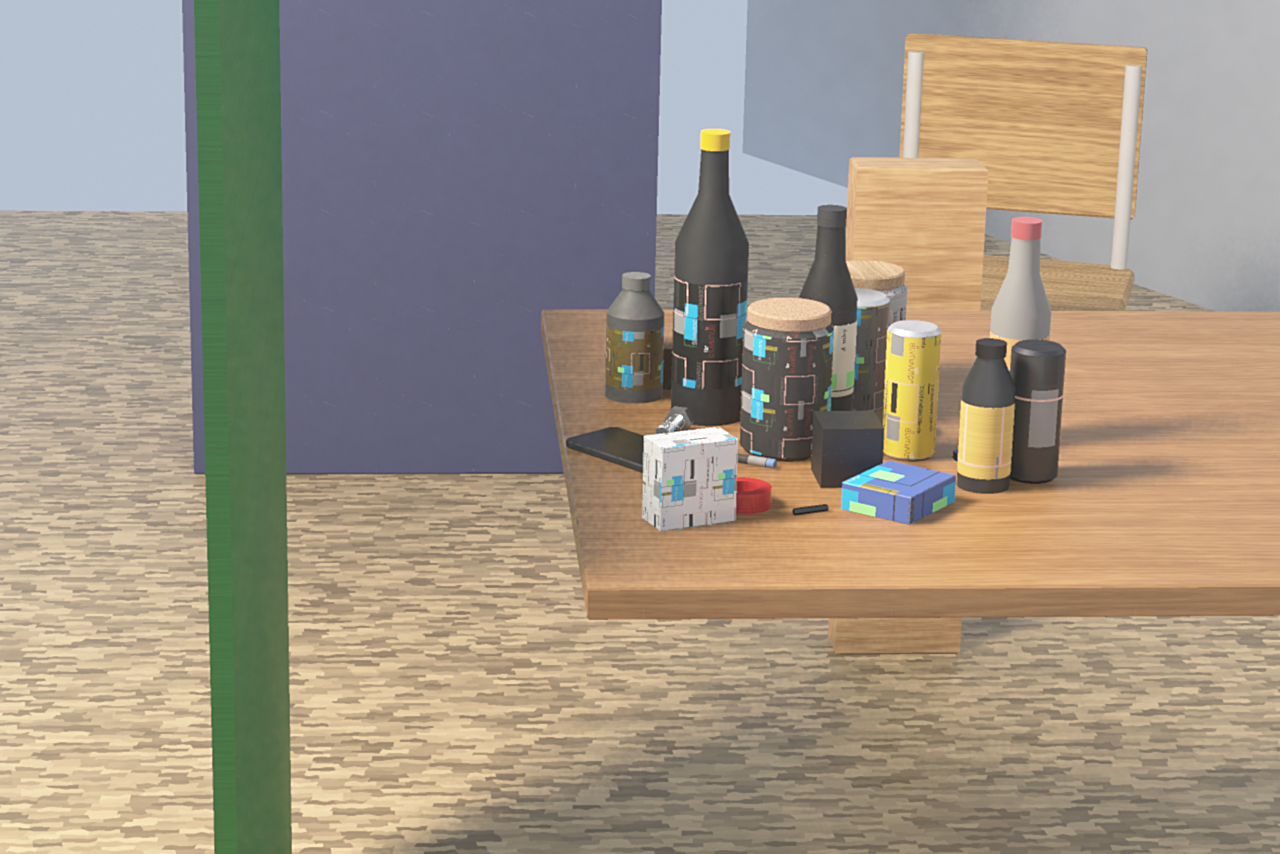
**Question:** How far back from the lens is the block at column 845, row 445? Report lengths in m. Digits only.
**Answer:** 2.69

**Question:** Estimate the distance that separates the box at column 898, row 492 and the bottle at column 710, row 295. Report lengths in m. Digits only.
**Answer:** 0.35

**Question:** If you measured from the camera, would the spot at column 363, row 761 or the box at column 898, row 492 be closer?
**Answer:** box at column 898, row 492

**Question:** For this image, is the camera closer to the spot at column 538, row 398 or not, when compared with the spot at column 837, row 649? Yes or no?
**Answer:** No

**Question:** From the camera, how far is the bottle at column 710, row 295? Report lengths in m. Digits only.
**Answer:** 2.85

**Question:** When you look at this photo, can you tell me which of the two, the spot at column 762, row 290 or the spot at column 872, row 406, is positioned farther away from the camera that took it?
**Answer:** spot at column 762, row 290

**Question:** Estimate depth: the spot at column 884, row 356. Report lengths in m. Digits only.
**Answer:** 2.94

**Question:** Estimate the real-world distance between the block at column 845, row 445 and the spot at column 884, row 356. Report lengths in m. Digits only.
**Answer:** 0.27

